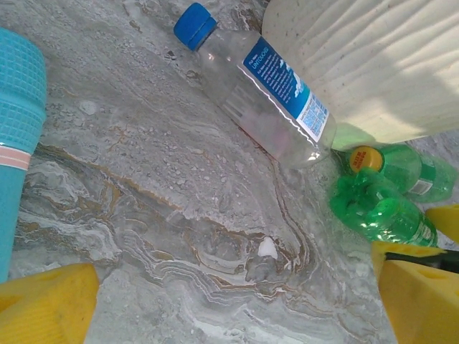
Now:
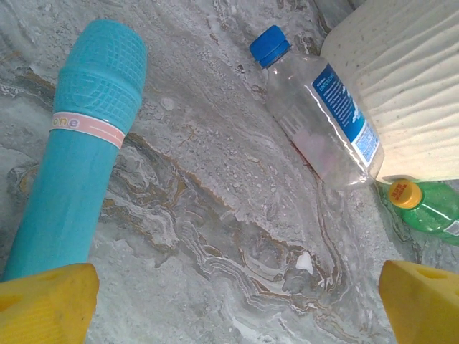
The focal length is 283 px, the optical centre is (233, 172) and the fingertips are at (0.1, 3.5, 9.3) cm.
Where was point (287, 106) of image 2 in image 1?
[229, 88]
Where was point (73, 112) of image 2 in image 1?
out of view
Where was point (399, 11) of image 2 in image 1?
out of view
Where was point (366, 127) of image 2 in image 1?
[312, 99]
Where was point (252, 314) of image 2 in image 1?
[215, 311]
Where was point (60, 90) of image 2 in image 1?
out of view
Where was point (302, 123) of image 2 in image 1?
[249, 104]
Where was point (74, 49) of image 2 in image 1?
out of view
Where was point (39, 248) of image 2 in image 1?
out of view
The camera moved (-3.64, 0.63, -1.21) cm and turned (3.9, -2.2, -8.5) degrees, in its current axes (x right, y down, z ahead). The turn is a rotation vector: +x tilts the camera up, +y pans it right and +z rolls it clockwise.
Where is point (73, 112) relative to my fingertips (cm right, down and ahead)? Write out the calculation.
Same point in image 1: out of view, so can't triangulate
Depth ≈ 14.0 cm
Right of the camera = (x - centre x) * depth / focal length = (73 - 233) * 14.0 / 283 = -7.9 cm
Down from the camera = (y - centre y) * depth / focal length = (112 - 172) * 14.0 / 283 = -3.0 cm
From the fingertips = (right, down, depth) - fingertips = (-7.9, -3.0, 14.0) - (0.1, 3.5, 9.3) = (-8.0, -6.5, 4.7) cm
Between the fingers? no
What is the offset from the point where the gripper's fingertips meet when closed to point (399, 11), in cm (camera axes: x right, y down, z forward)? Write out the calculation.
Same point in image 1: out of view, so can't triangulate
Depth ≈ 23.9 cm
Right of the camera ≈ 14.3 cm
Down from the camera ≈ -13.9 cm
From the fingertips = (right, down, depth) - fingertips = (14.3, -13.9, 23.9) - (0.1, 3.5, 9.3) = (14.2, -17.4, 14.6) cm
Between the fingers? no
